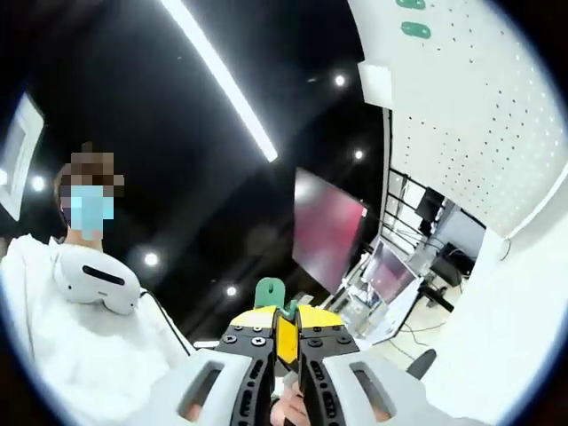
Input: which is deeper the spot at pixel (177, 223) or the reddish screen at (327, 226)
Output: the spot at pixel (177, 223)
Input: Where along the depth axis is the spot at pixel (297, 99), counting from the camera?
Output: 212cm
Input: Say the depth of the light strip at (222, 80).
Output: 117cm
